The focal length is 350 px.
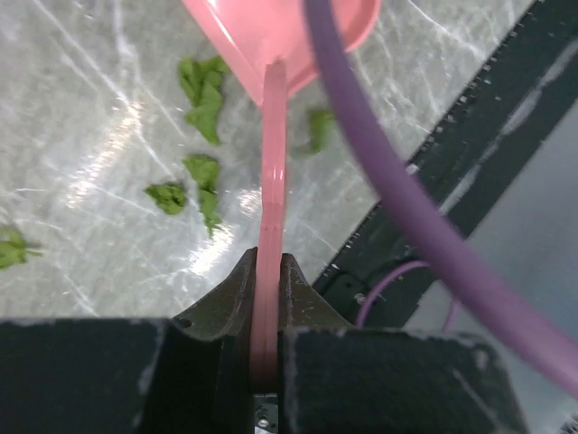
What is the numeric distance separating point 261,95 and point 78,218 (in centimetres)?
18.9

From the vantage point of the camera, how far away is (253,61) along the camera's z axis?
293 millimetres

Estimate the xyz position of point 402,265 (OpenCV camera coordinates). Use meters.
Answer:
(0.126, 0.051, 0.388)

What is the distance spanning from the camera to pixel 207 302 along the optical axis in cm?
9.0

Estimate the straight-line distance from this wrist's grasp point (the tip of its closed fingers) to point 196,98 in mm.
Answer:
189

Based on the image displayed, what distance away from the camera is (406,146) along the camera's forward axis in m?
0.357

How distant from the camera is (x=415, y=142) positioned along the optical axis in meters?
0.358

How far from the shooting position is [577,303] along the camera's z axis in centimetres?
47.5

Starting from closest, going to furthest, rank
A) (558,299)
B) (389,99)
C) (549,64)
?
(389,99) < (549,64) < (558,299)

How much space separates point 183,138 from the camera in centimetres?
30.4

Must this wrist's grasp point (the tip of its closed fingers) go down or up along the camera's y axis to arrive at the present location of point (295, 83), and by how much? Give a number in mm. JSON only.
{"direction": "up", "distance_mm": 125}

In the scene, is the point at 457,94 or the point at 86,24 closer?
the point at 86,24

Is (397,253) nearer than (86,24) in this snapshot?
No

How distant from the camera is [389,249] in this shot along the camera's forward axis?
0.381m

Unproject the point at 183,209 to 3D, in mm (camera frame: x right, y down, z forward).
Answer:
(-94, -9, 320)

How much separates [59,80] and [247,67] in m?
0.147

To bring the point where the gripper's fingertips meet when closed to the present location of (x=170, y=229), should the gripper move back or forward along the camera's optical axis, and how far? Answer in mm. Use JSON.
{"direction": "forward", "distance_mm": 173}

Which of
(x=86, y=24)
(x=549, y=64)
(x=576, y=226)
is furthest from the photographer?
(x=576, y=226)

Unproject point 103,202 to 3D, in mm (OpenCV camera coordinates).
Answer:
(-158, -15, 302)

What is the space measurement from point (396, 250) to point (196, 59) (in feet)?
0.889

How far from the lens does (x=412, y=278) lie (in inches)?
15.58

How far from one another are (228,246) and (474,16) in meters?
0.324

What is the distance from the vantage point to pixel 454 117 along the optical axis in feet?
1.181

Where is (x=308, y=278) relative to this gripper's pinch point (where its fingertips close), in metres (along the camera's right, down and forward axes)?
(0.027, 0.045, 0.221)

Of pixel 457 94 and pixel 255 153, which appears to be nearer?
pixel 255 153

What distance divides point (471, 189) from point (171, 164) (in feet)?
1.026

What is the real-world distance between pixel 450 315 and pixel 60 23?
478 millimetres
